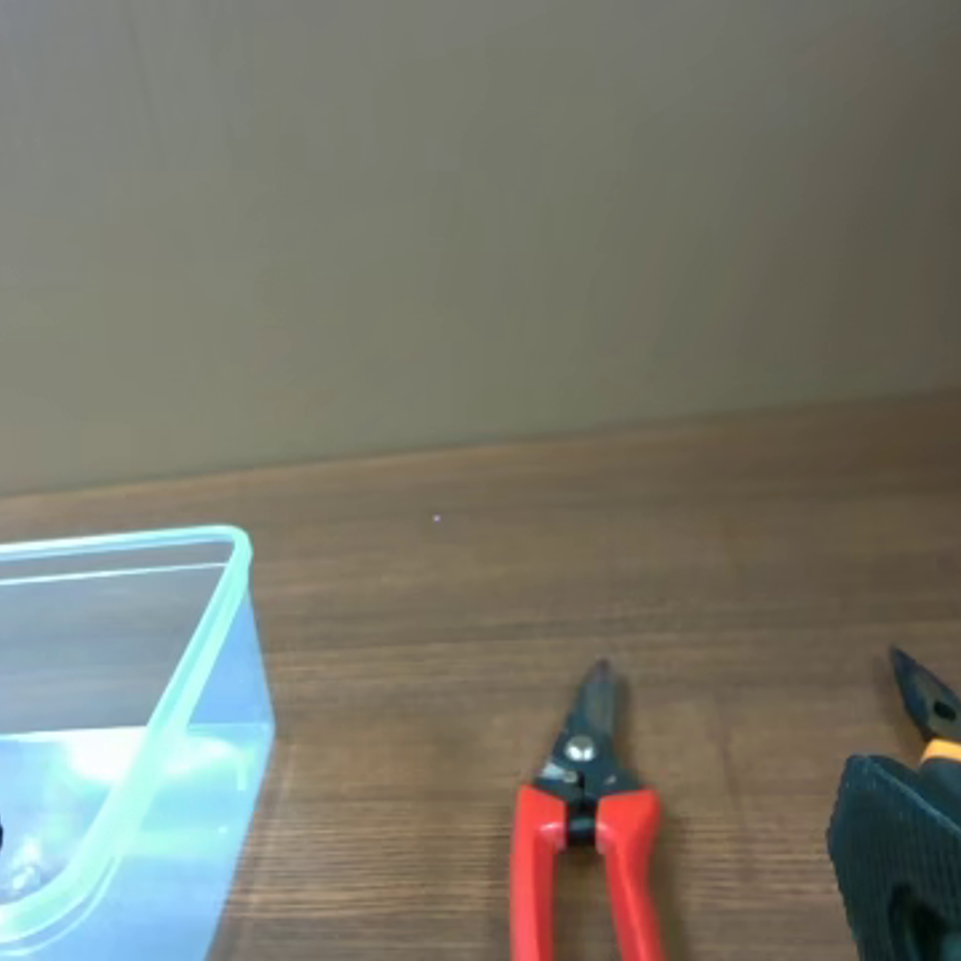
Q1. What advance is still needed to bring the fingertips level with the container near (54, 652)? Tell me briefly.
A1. Around 23.6 cm forward.

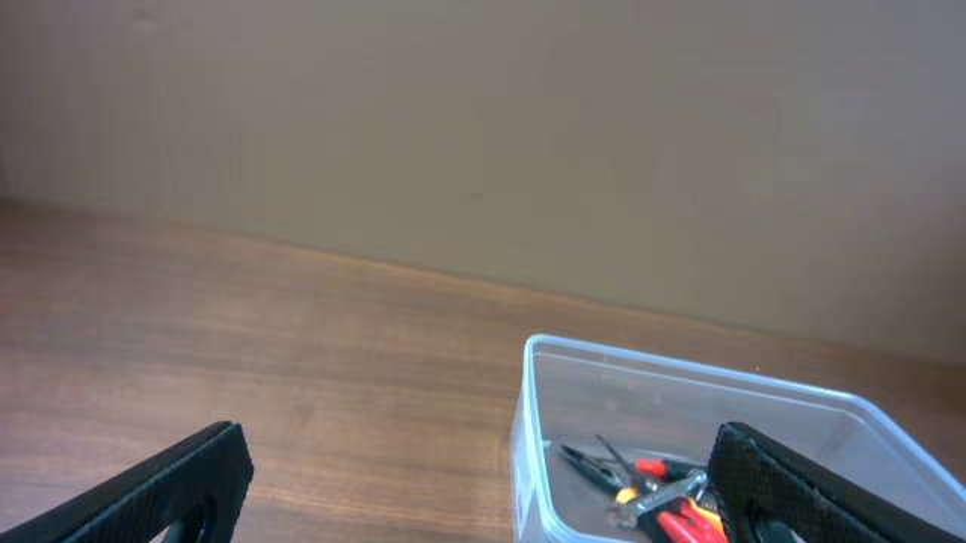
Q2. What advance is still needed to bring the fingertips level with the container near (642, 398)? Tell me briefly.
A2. Around 25.1 cm forward.

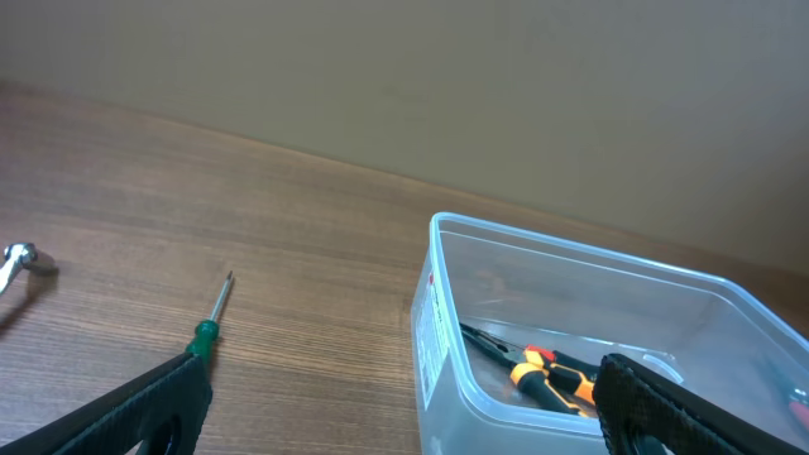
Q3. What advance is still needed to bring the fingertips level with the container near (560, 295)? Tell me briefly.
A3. Around 24.6 cm forward.

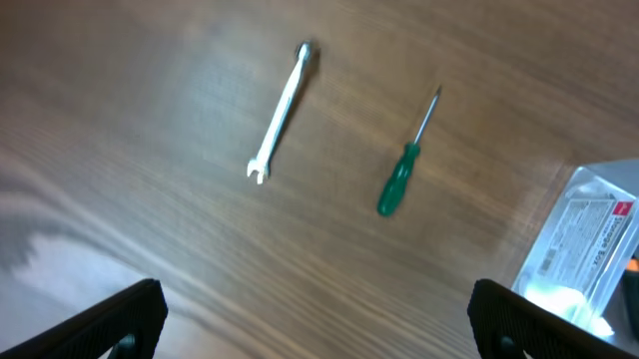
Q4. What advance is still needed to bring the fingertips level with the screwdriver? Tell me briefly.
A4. Around 18.9 cm forward.

